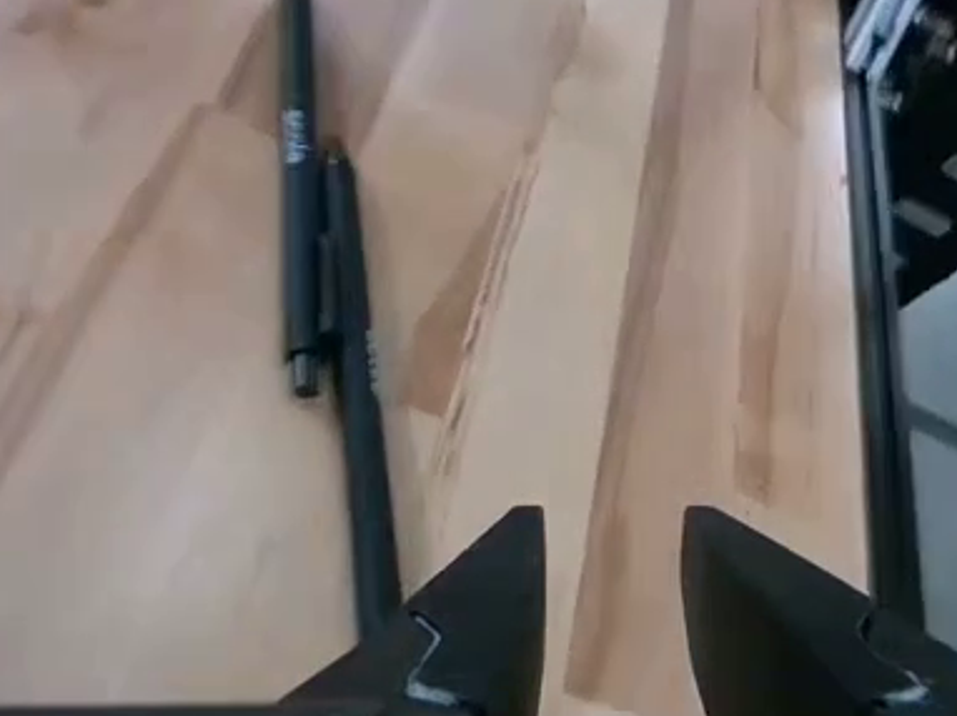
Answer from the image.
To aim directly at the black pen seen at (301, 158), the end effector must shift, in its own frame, up.
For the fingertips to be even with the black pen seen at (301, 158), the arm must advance 12.7 centimeters.
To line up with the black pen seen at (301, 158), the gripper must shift left.
